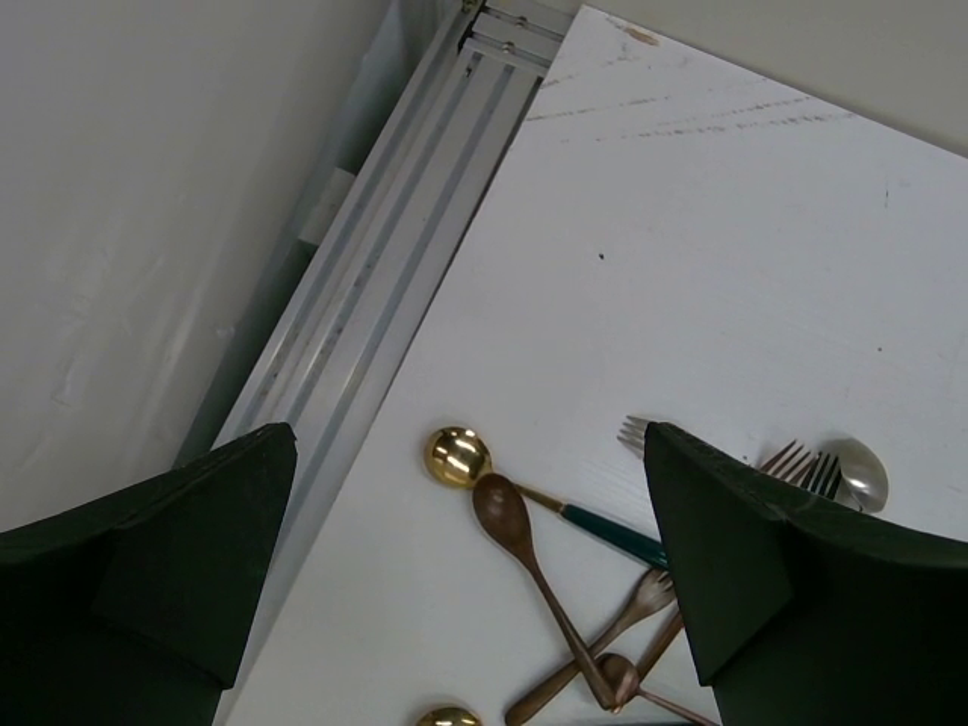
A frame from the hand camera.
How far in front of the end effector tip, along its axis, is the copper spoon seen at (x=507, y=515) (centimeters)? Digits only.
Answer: 8.8
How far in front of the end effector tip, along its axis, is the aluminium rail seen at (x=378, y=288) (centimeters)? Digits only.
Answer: 24.6
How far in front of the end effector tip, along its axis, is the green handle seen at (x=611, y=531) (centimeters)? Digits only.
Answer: 8.2
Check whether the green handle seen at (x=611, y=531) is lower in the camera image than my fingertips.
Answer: yes
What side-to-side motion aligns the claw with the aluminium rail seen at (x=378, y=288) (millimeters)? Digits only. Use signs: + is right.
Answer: -75
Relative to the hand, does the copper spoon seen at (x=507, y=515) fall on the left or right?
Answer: right
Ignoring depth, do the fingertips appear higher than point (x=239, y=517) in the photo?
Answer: yes
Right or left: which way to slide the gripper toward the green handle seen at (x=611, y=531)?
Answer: right
